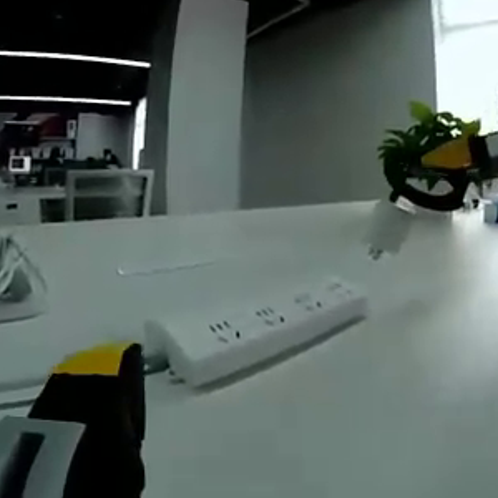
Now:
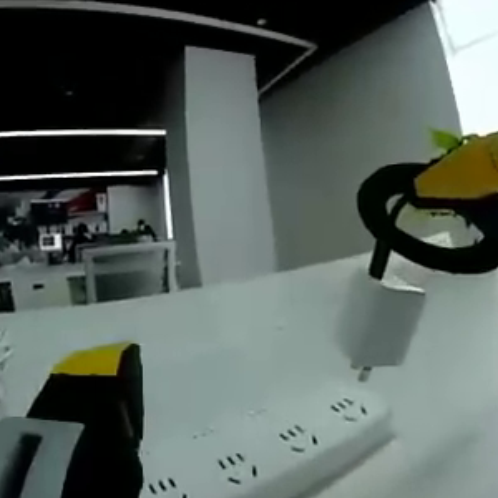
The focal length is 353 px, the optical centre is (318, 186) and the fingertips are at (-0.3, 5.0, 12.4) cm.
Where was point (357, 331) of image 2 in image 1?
[375, 230]
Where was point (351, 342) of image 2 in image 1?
[370, 236]
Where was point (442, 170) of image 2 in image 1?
[437, 152]
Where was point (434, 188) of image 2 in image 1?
[431, 161]
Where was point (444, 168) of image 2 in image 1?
[438, 151]
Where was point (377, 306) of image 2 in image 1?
[389, 218]
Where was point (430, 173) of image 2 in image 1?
[431, 154]
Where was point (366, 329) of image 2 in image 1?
[380, 230]
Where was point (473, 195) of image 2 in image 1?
[452, 166]
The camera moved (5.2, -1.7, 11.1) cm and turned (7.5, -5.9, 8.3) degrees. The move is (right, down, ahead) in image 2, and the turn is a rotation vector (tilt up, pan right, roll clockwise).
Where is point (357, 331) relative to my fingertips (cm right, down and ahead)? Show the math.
In image 1: (375, 230)
Lens distortion: too large to triangulate
Depth by eye ≈ 17.2 cm
Right of the camera ≈ 2.0 cm
Down from the camera ≈ 7.5 cm
Offset = (right, down, depth) − fingertips = (2.0, 7.5, 17.2) − (-0.3, 5.0, 12.4) = (2.3, 2.5, 4.8) cm
Between the fingers? no
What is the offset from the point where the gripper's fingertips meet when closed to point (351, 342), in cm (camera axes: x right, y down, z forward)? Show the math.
In image 1: (370, 236)
Lens distortion: too large to triangulate
Depth by eye ≈ 17.4 cm
Right of the camera ≈ 1.7 cm
Down from the camera ≈ 8.3 cm
Offset = (right, down, depth) − fingertips = (1.7, 8.3, 17.4) − (-0.3, 5.0, 12.4) = (2.0, 3.3, 5.0) cm
Between the fingers? no
